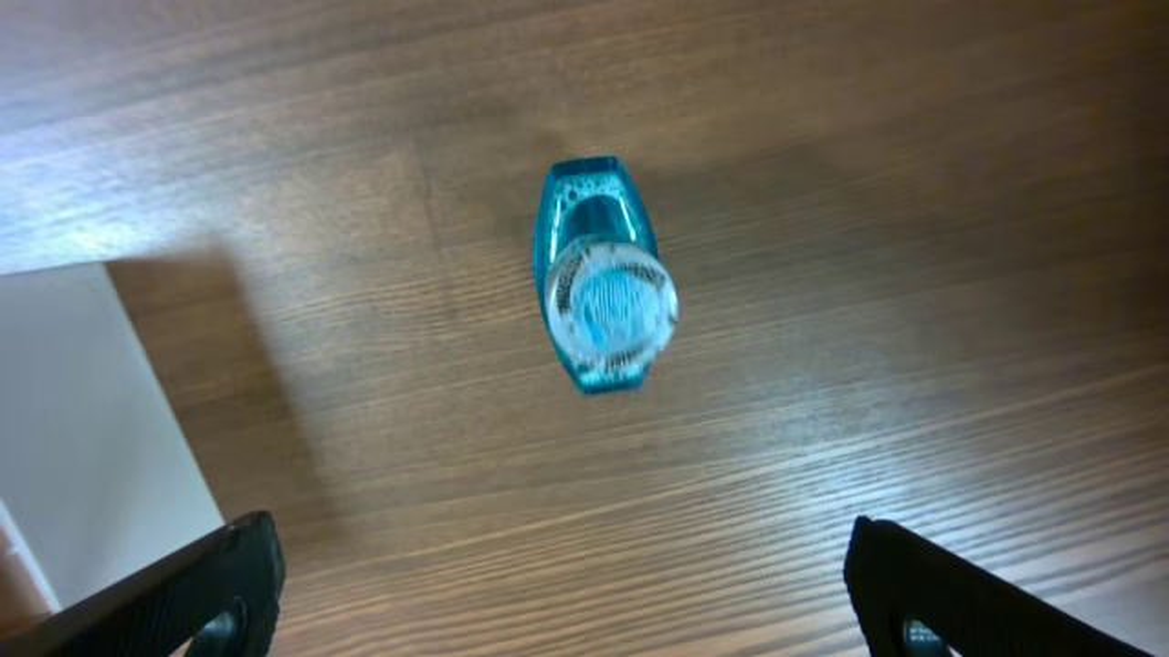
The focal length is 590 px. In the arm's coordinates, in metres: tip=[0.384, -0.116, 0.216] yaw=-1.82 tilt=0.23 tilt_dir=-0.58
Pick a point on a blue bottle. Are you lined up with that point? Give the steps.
Blue bottle: at (607, 292)
Going straight down, the gripper lands at: (548, 304)
Error right in the picture ≈ 0.010 m
Error up in the picture ≈ 0.033 m
Picture right, in the arm's axes = (cos(yaw), sin(yaw)) = (cos(-1.82), sin(-1.82)) = (-0.247, -0.969)
Picture up, in the arm's axes = (-sin(yaw), cos(yaw)) = (0.969, -0.247)
Move = error right × picture right + error up × picture up = 0.010 × (-0.247, -0.969) + 0.033 × (0.969, -0.247) = (0.030, -0.018) m
Target = tip + move = (0.384, -0.116) + (0.030, -0.018) = (0.414, -0.134) m
Distance to move = √(0.030² + (-0.018)²) = 0.035 m
Lined up (within 0.02 m)? 0.035 ≥ 0.02, so no
